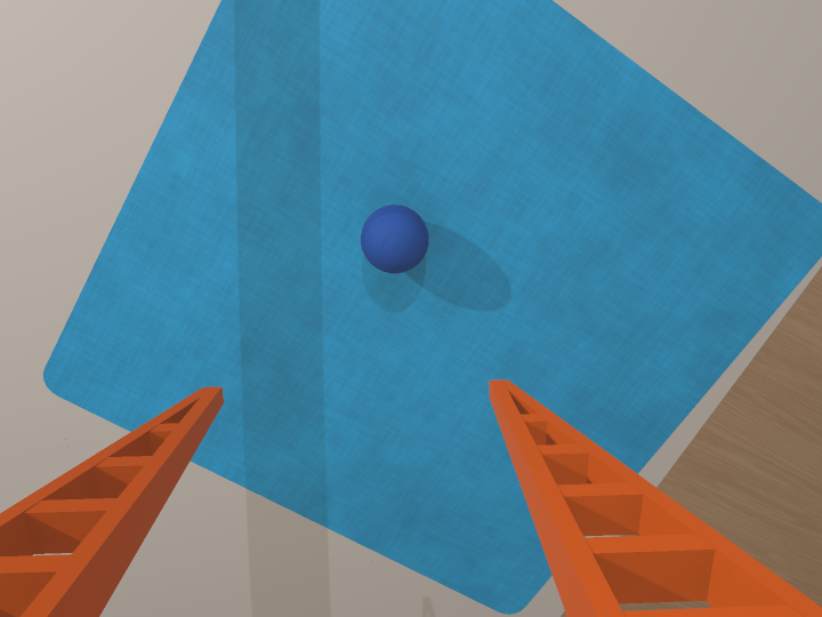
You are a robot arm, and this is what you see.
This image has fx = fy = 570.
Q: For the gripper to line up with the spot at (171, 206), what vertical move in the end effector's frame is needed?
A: 2.2 cm up
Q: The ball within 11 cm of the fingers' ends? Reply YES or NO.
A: NO
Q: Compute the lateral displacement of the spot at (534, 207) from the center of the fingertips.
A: 10.4 cm to the right
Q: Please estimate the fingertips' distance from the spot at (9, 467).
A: 40.5 cm
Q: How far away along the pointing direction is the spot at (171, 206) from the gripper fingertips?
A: 23.9 cm
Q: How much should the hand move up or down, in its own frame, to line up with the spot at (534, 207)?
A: 2.0 cm up
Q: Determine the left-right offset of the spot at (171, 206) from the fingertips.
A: 13.2 cm to the left
